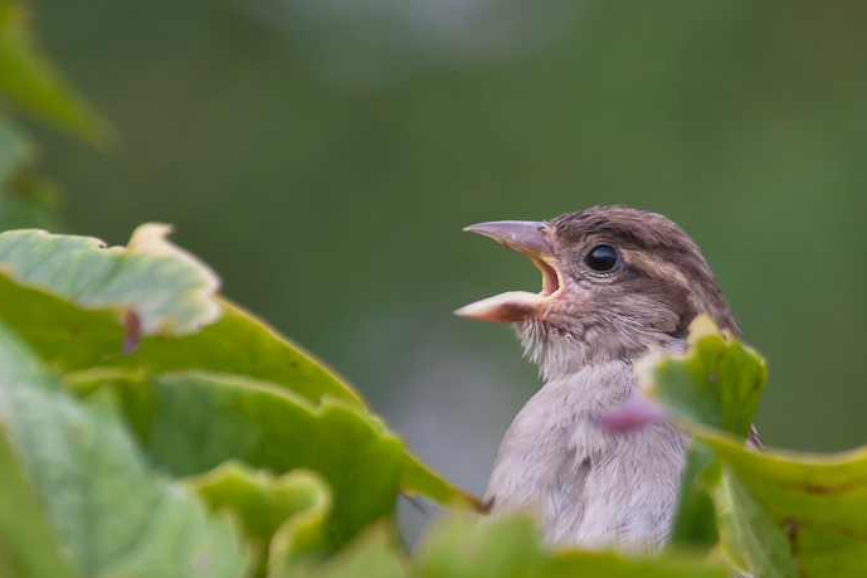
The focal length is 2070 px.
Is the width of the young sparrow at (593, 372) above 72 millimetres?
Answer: No
